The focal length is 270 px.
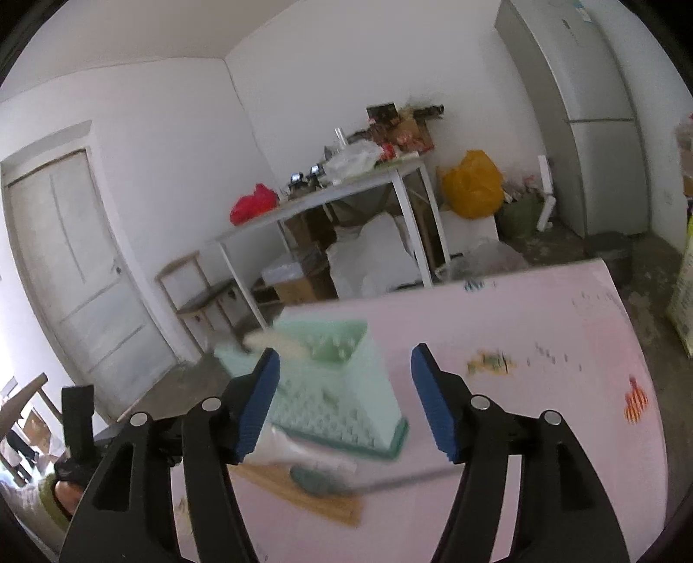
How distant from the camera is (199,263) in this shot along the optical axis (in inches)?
75.25

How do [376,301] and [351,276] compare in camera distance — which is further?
[351,276]

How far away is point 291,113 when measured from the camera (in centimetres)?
208.0

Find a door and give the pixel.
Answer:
(74, 269)

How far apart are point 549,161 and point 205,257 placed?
2.738 m

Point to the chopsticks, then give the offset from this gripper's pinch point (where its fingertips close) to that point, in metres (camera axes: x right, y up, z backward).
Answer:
(303, 494), offset (-0.040, -0.164, -0.070)

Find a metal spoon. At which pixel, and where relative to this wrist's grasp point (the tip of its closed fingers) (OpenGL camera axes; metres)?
(321, 481), offset (-0.023, -0.149, -0.077)

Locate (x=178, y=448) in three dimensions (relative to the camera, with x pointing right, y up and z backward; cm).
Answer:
(-5.2, -5.1, -6.0)

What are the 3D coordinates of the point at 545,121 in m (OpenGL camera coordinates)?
(1.402, 1.150, -1.177)

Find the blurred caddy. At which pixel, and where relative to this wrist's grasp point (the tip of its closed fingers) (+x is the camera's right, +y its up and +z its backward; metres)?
[338, 390], offset (-0.005, -0.034, -0.046)

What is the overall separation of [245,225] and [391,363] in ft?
3.838

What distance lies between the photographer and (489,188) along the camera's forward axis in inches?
53.51

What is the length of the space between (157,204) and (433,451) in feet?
7.313

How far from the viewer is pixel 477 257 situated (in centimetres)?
121.1

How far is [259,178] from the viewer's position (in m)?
2.440

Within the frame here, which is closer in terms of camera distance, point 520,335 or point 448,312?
point 520,335

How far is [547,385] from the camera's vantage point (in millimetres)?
200

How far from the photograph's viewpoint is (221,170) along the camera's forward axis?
209.4 cm

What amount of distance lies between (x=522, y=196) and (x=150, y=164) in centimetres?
270.9

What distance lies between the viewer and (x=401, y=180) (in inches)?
35.65

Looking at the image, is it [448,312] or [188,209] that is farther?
[188,209]
